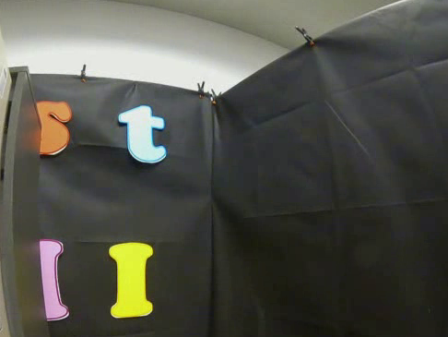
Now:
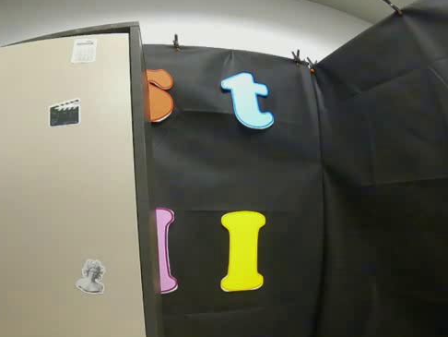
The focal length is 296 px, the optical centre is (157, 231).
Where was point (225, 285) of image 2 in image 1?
[115, 312]
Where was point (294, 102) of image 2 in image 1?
[190, 135]
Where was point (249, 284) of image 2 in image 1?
[138, 311]
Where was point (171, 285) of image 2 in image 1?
[62, 313]
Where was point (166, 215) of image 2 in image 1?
[54, 247]
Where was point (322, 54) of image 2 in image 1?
[226, 86]
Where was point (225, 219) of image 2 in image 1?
[113, 250]
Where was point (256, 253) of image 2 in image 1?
[144, 282]
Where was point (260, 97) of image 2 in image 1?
[155, 130]
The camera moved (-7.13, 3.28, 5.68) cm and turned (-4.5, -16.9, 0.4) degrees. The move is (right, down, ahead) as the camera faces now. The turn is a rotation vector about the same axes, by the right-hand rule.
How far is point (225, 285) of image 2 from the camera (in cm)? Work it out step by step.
Same point in image 1: (115, 312)
Lens distortion: too large to triangulate
Depth by eye ≈ 89.9 cm
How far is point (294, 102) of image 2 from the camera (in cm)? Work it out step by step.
Same point in image 1: (190, 135)
Lens distortion: too large to triangulate
Depth by eye ≈ 88.5 cm
